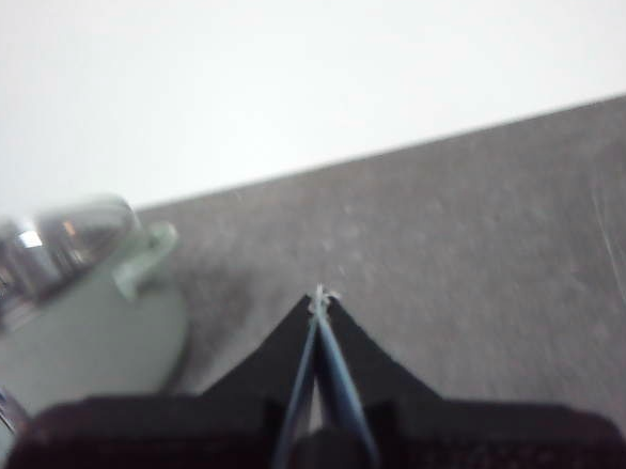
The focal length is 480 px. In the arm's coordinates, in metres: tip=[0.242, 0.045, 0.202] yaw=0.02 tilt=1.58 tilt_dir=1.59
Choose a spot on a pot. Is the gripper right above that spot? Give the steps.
Pot: at (73, 310)
Where the gripper would land: below the picture
Error right in the picture ≈ -0.192 m
Error up in the picture ≈ 0.167 m
Picture right, in the arm's axes = (cos(yaw), sin(yaw)) = (cos(0.02), sin(0.02)) = (1.000, 0.020)
Picture up, in the arm's axes = (-sin(yaw), cos(yaw)) = (-0.020, 1.000)
Move = error right × picture right + error up × picture up = -0.192 × (1.000, 0.020) + 0.167 × (-0.020, 1.000) = (-0.195, 0.163) m
Goal = tip + move = (0.242, 0.045) + (-0.195, 0.163) = (0.047, 0.208) m
Length of the move = √((-0.195)² + 0.163²) = 0.254 m
Lined up (within 0.02 m)? 0.254 ≥ 0.02, so no
